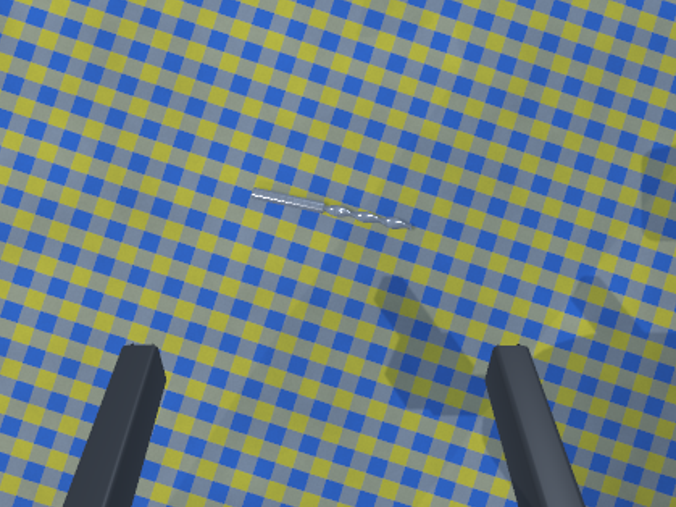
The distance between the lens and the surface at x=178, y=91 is 0.236 m.
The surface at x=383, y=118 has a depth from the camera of 0.238 m.
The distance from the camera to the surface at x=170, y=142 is 0.235 m.
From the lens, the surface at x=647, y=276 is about 0.239 m away.
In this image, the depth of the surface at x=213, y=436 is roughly 0.232 m.
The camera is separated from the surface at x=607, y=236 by 0.239 m.
